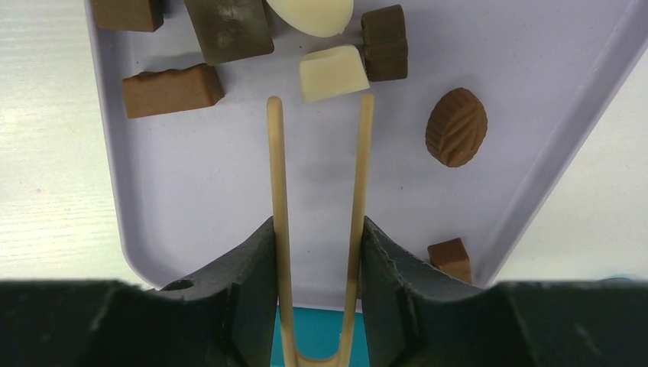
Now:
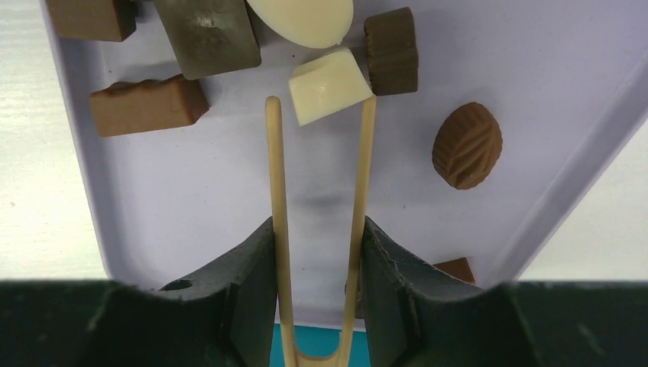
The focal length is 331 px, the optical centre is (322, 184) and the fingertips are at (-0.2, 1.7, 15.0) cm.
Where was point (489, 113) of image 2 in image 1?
[475, 97]
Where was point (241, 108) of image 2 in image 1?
[252, 96]
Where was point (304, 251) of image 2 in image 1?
[309, 230]
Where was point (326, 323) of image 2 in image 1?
[329, 305]
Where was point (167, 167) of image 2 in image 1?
[185, 151]
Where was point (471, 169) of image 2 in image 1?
[460, 147]
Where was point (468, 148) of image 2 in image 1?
[456, 127]
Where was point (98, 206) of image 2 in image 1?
[122, 190]
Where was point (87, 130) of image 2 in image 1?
[115, 115]
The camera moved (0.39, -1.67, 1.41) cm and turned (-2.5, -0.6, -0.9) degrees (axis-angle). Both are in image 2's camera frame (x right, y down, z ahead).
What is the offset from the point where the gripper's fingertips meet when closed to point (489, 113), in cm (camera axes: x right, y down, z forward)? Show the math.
Match in image 1: (475, 97)
Lens distortion: small
Without the rotation = (475, 97) rotated by (2.5, 0.6, 0.9) degrees = (483, 83)
Disparity in y = 83 − 113 = -30 px
Pixels from centre = 83 − 184 = -101 px
Depth = (focal length × move down − pixels from centre × move ahead) / disparity = (331 × (-1.67) − (-101) × 1.41) / (-30) = (-552.77 − (-142.41)) / (-30) = -410.36 / (-30) = 13.7 cm
Right of the camera = (x − centre x) × depth / focal length = (489 − 322) × 13.7 / 331 = 6.9 cm
Down from the camera = (y − centre y) × depth / focal length = (113 − 184) × 13.7 / 331 = -2.9 cm
Offset = (right, down, depth) − fingertips = (6.9, -2.9, 13.7) − (-0.2, 1.7, 15.0) = (7.1, -4.6, -1.3) cm
Between the fingers? no
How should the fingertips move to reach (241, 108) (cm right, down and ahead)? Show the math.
Match in image 1: (252, 96)
Lens distortion: small
Without the rotation = (252, 96) rotated by (2.5, 0.6, 0.9) degrees = (256, 79)
Disparity in y = 79 − 108 = -29 px
Pixels from centre = 79 − 184 = -105 px
Depth = (focal length × move down − pixels from centre × move ahead) / disparity = (331 × (-1.67) − (-105) × 1.41) / (-29) = (-552.77 − (-148.05)) / (-29) = -404.72 / (-29) = 14.0 cm
Right of the camera = (x − centre x) × depth / focal length = (241 − 322) × 14.0 / 331 = -3.4 cm
Down from the camera = (y − centre y) × depth / focal length = (108 − 184) × 14.0 / 331 = -3.2 cm
Offset = (right, down, depth) − fingertips = (-3.4, -3.2, 14.0) − (-0.2, 1.7, 15.0) = (-3.2, -4.9, -1.0) cm
Between the fingers? no
